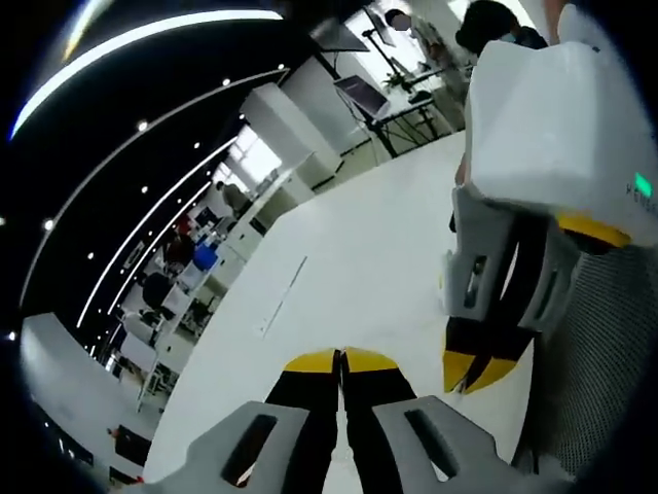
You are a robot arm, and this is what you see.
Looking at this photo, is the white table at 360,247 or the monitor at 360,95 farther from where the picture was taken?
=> The farther one is the monitor.
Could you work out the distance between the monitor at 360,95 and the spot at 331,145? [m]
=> Approximately 4.612 meters.
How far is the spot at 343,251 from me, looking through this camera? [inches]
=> That's 22.3 inches.
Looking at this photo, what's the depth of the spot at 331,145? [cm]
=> That's 499.0 centimeters.
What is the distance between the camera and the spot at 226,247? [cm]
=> 241.3 centimeters or so.
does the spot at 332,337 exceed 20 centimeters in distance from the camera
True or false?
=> true
